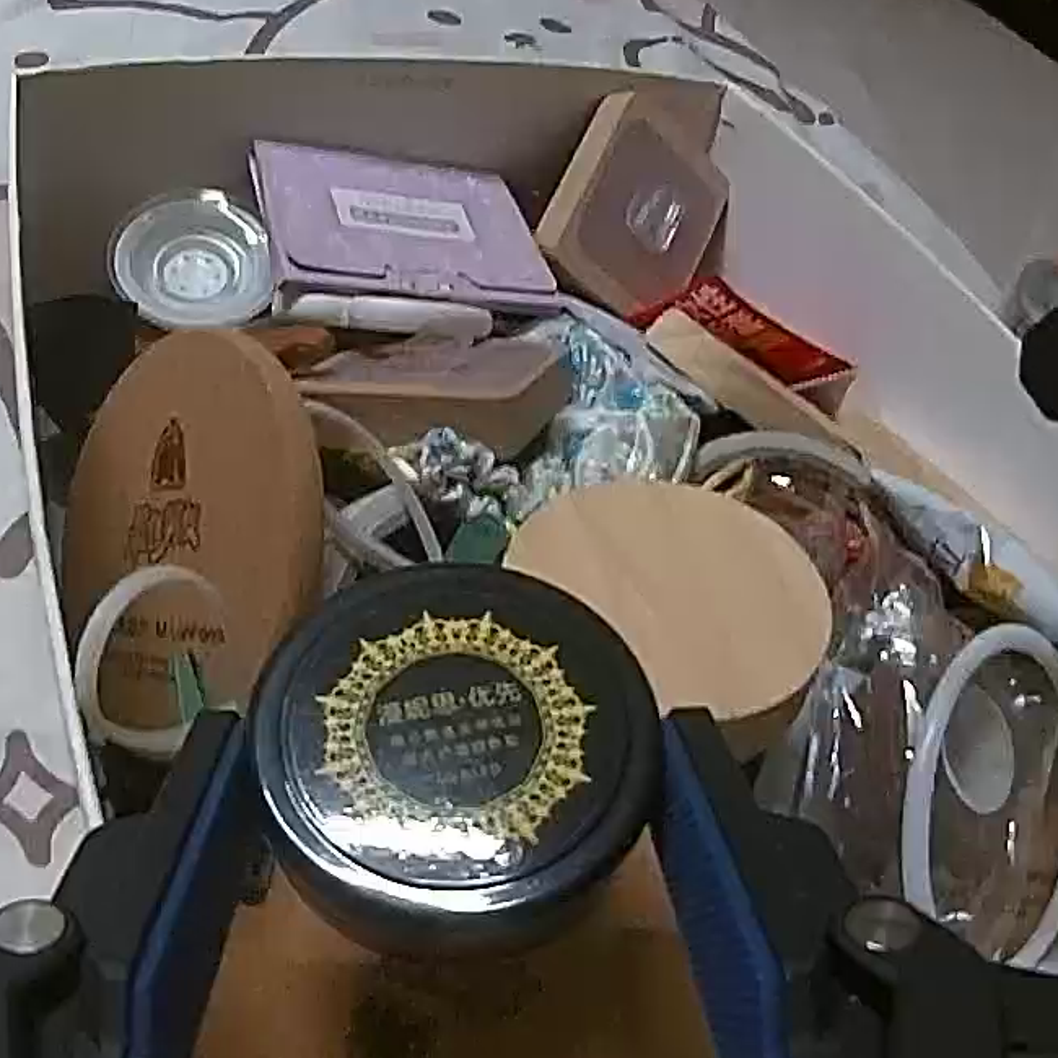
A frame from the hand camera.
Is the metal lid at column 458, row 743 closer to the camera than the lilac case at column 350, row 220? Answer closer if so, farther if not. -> closer
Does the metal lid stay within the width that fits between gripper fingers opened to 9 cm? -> yep
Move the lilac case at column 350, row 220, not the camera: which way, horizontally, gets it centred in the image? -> right
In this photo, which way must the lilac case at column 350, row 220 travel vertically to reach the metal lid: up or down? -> down
